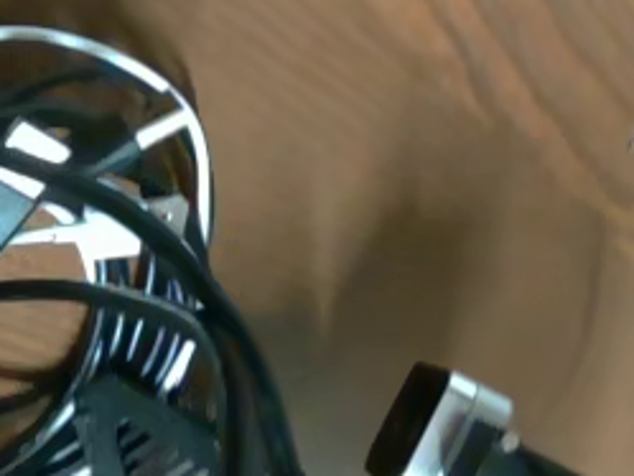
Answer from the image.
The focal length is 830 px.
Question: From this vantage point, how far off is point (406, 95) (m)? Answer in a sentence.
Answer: In this image, the depth of point (406, 95) is roughly 0.291 m.

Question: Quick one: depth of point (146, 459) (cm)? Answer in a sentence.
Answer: The depth of point (146, 459) is 23.4 cm.

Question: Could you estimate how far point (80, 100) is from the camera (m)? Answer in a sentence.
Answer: The range from the camera to point (80, 100) is 0.209 m.

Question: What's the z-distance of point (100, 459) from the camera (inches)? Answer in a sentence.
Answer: Along the camera's viewing axis, point (100, 459) is 9.1 in out.

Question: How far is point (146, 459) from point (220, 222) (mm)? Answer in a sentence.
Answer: In the real scene, point (146, 459) and point (220, 222) are separated by 76 mm, point to point.

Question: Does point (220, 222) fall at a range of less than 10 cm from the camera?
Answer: No

